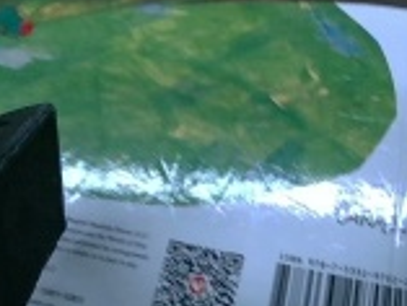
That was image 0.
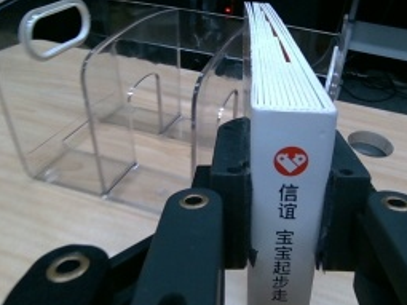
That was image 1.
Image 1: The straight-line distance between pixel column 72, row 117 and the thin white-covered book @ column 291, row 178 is 32cm.
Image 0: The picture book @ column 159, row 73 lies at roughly 13cm from the camera.
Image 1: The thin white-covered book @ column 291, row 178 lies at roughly 7cm from the camera.
